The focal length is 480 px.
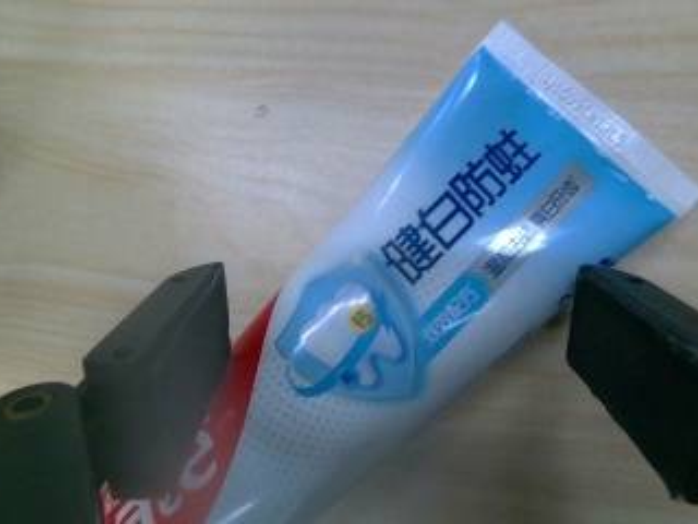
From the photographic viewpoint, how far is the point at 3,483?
4.9cm

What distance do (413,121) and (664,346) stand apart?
7.7 cm

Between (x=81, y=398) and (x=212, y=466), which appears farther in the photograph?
(x=212, y=466)

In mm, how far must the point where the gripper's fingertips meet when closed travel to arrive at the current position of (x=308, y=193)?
34

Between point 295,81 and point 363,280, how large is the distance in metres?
0.061

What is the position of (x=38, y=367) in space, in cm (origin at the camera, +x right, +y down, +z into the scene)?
(-9.1, 3.1, 13.9)

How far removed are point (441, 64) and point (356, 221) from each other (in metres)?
0.048

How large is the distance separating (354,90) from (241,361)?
7.3 centimetres

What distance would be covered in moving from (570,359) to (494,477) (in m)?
0.041

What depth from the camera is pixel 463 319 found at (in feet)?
0.314

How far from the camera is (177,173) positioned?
0.433 ft

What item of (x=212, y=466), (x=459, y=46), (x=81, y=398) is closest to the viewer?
(x=81, y=398)

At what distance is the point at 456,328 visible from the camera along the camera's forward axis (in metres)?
0.095

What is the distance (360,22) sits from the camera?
0.403 ft

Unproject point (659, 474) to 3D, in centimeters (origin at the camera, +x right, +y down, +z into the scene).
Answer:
(4.7, 3.2, 7.0)

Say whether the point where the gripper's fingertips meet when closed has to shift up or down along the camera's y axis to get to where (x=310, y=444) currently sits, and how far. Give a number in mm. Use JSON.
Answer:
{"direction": "down", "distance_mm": 31}

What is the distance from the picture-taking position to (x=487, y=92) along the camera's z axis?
4.16 inches

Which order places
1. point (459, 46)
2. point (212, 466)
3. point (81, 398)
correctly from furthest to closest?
point (459, 46), point (212, 466), point (81, 398)

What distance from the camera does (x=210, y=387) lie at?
9.8cm

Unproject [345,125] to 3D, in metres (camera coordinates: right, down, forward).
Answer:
(-0.001, -0.035, 0.123)

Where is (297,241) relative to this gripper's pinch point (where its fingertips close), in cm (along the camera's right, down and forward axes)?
(-2.4, -1.2, 1.2)

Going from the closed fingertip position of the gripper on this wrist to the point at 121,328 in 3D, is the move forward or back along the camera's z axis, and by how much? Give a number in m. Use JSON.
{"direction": "back", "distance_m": 0.040}

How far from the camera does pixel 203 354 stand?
0.082 metres

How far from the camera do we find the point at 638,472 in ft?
0.356

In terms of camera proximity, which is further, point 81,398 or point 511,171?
point 511,171

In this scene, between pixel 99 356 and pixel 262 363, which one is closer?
pixel 99 356

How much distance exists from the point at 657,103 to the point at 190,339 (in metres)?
0.114
